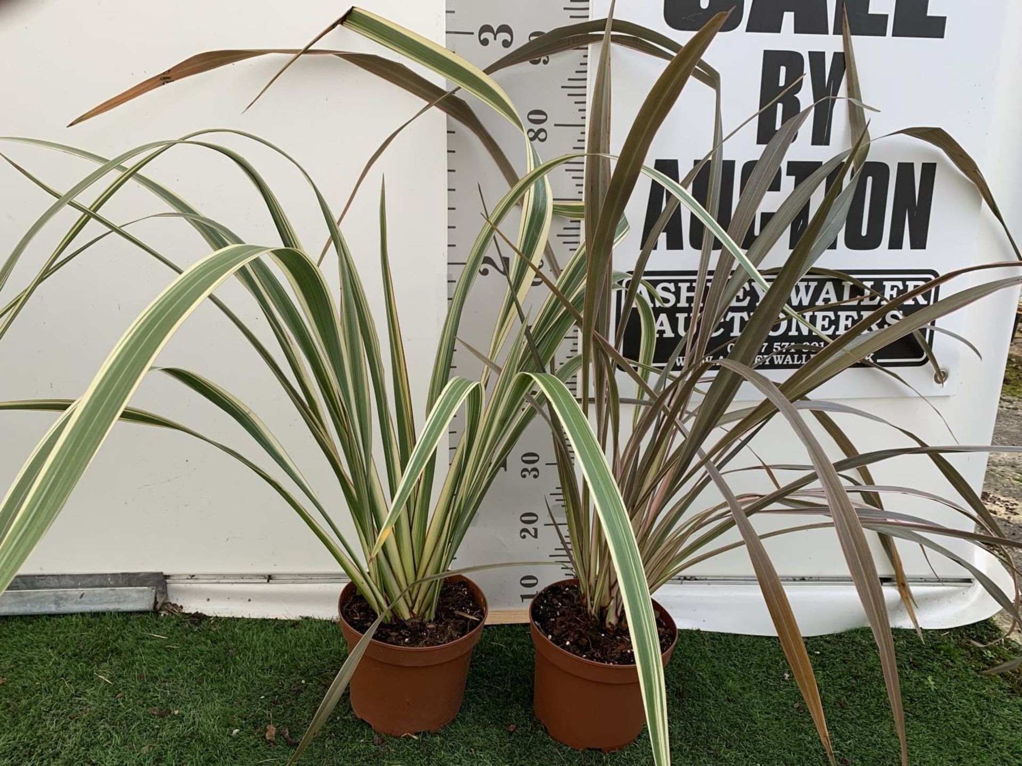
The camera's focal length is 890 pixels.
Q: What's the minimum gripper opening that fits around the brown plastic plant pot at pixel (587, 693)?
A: 21.1 cm
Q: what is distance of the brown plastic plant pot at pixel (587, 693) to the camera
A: 110.5 cm
